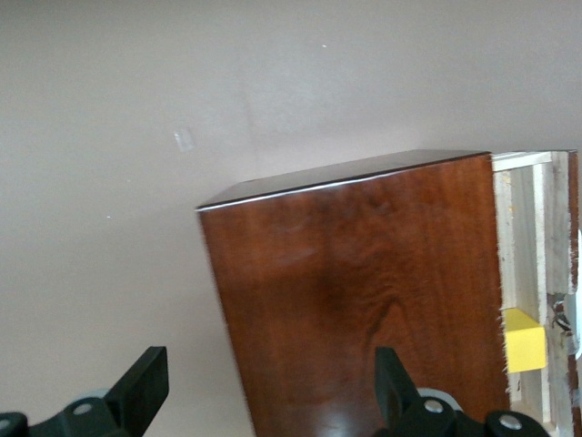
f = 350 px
Which of pixel (274, 295) and pixel (546, 72) is at the greater distance from the camera?
Answer: pixel (546, 72)
Does pixel (377, 66) appear closer to the camera than pixel (452, 341) in this picture? Yes or no?
Answer: No
How far from the camera would you say pixel (517, 250) is (cm)? Number only.
Answer: 39.2
